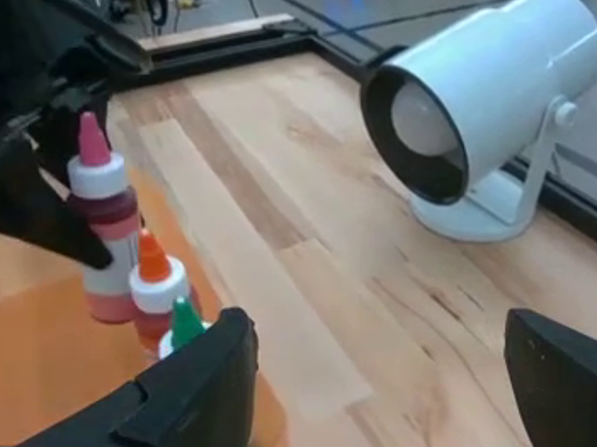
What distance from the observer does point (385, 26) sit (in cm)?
335.5

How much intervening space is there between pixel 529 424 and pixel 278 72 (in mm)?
675

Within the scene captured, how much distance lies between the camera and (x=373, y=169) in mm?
524

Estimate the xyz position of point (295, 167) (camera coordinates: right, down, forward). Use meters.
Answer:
(-0.002, -0.054, 0.534)

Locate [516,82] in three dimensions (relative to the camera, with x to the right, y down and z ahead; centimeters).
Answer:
(14.1, -9.2, 35.2)

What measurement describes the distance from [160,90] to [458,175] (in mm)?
440

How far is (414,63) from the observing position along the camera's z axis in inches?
13.71

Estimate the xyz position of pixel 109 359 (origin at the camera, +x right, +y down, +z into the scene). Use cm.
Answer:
(-11.9, 8.6, 35.6)

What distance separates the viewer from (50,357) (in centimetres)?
36.0

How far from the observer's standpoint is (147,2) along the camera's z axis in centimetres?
293.4

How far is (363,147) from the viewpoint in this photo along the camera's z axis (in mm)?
558

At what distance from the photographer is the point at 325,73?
0.712 m

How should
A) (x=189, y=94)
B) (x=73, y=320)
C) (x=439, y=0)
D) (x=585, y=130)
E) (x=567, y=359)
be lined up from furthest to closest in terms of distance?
(x=439, y=0) → (x=585, y=130) → (x=189, y=94) → (x=73, y=320) → (x=567, y=359)

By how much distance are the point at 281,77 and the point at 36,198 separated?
489 millimetres

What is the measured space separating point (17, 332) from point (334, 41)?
0.557 meters

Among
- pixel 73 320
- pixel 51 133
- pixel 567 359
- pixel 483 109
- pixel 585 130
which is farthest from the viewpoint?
pixel 585 130

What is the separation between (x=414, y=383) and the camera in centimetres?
32.7

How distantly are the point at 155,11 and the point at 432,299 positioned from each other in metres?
2.976

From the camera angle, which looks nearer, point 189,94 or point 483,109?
point 483,109

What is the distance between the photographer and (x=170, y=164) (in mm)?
551

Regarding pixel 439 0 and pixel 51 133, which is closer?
pixel 51 133

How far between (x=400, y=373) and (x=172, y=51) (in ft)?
1.893

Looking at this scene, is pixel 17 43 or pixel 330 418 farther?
pixel 330 418
